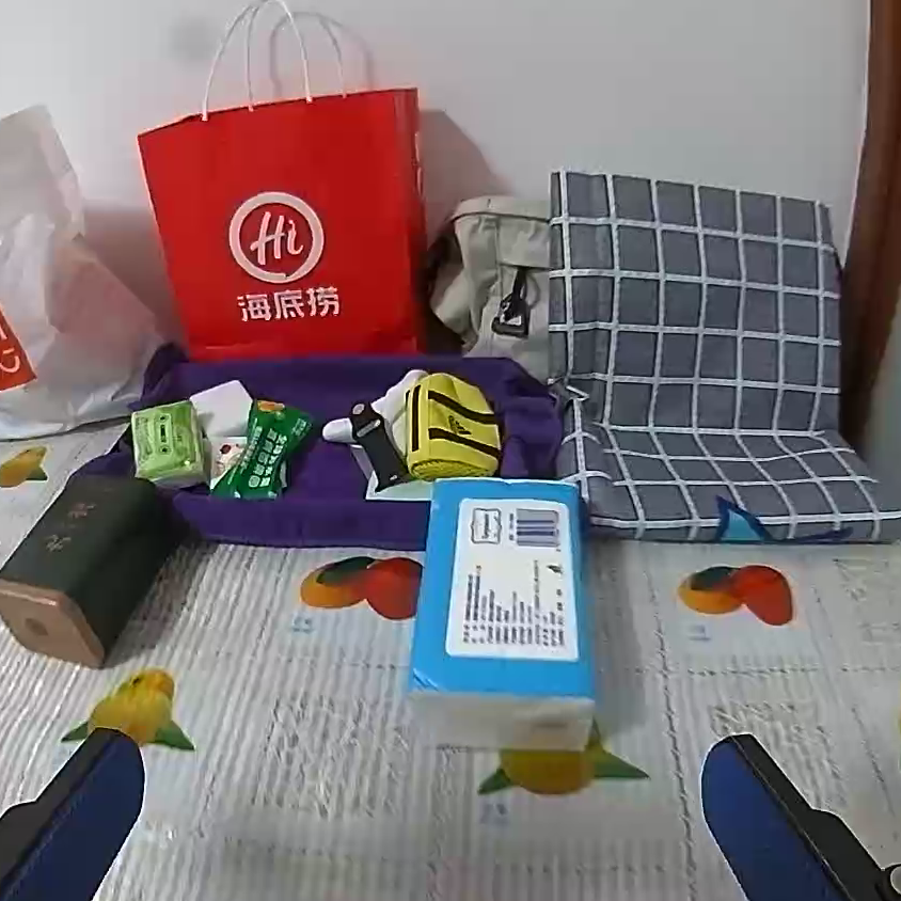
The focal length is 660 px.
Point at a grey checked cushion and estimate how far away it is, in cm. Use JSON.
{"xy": [692, 304], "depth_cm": 47.9}
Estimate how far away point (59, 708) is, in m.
0.363
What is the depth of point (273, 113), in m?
0.442
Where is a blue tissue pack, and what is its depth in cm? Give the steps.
Location: (503, 666)
Edge pixels: (415, 614), (587, 614)
Size in pixels = 587 − 415 = 172 px
Actual size ≈ 8.8 cm
Distance from the camera = focal length × actual size ÷ size in pixels = 660 × 8.8 ÷ 172 = 33.8 cm
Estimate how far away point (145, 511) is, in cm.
41.8
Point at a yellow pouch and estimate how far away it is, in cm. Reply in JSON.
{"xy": [449, 420], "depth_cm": 48.5}
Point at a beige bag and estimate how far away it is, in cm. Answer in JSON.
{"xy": [485, 271], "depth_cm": 54.7}
